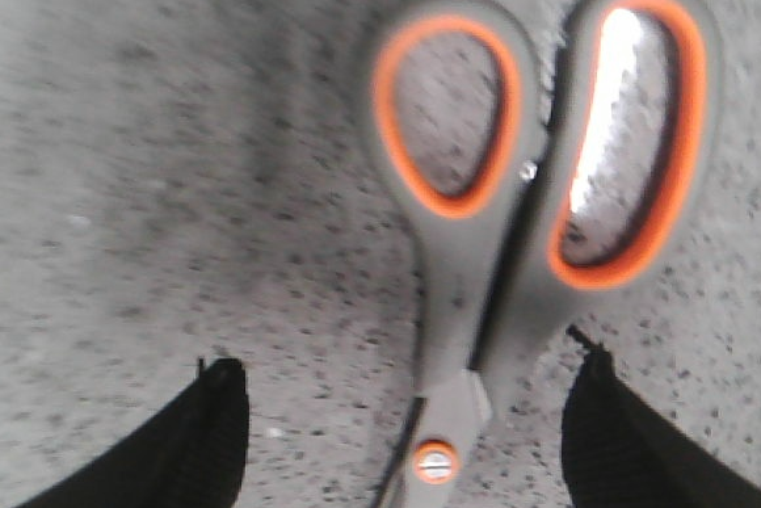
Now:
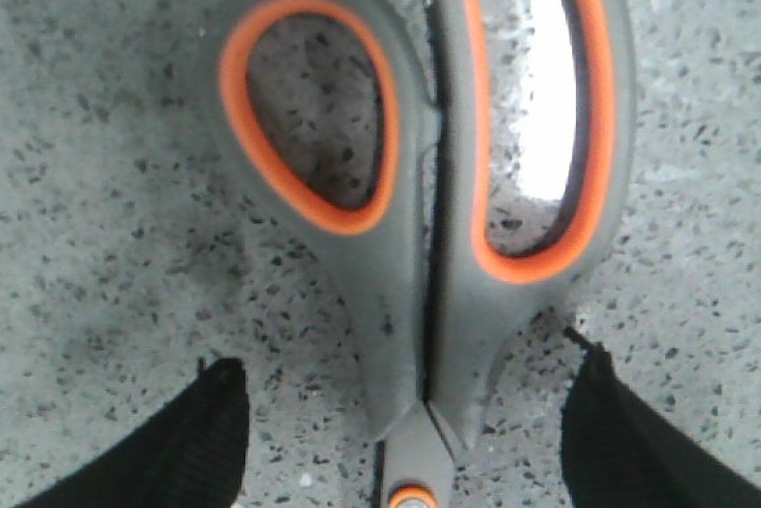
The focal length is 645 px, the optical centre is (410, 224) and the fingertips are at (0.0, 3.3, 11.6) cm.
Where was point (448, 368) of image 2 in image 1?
[499, 346]
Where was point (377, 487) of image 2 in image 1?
[404, 438]
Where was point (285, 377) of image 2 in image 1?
[350, 327]
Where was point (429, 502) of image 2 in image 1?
[452, 458]
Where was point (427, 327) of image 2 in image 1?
[488, 308]
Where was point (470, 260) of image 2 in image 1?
[541, 261]
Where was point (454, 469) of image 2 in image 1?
[476, 436]
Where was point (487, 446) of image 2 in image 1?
[506, 423]
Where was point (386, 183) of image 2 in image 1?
[489, 182]
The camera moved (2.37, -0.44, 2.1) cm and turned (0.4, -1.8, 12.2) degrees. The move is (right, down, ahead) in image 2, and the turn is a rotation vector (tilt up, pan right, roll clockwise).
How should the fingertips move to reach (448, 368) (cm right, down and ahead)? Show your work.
In image 1: (499, 346)
Lens distortion: small
Corrected for the turn = (499, 346) rotated by (-0.4, 1.8, -12.2) degrees = (544, 327)
Disparity in x = 544 - 448 = 96 px
Pixels from centre = 544 - 410 = 134 px
Depth = (focal length × move right - pixels from centre × move ahead) / disparity = (645 × 2.37 - 134 × 2.1) / 96 = (1528.65 - 281.4) / 96 = 1247.25 / 96 = 13.0 cm
Right of the camera = (x - centre x) × depth / focal length = (448 - 410) × 13.0 / 645 = 0.8 cm
Down from the camera = (y - centre y) × depth / focal length = (368 - 224) × 13.0 / 645 = 2.9 cm
From the fingertips = (right, down, depth) - fingertips = (0.8, 2.9, 13.0) - (0.0, 3.3, 11.6) = (0.8, -0.4, 1.4) cm
Between the fingers? maybe
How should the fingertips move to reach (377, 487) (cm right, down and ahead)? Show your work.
In image 1: (404, 438)
Lens distortion: small
Corrected for the turn = (404, 438) rotated by (-0.4, 1.8, -12.2) degrees = (470, 438)
Disparity in x = 470 - 377 = 93 px
Pixels from centre = 470 - 410 = 60 px
Depth = (focal length × move right - pixels from centre × move ahead) / disparity = (645 × 2.37 - 60 × 2.1) / 93 = (1528.65 - 126) / 93 = 1402.65 / 93 = 15.1 cm
Right of the camera = (x - centre x) × depth / focal length = (377 - 410) × 15.1 / 645 = -0.8 cm
Down from the camera = (y - centre y) × depth / focal length = (487 - 224) × 15.1 / 645 = 6.2 cm
From the fingertips = (right, down, depth) - fingertips = (-0.8, 6.2, 15.1) - (0.0, 3.3, 11.6) = (-0.8, 2.9, 3.5) cm
Between the fingers? no
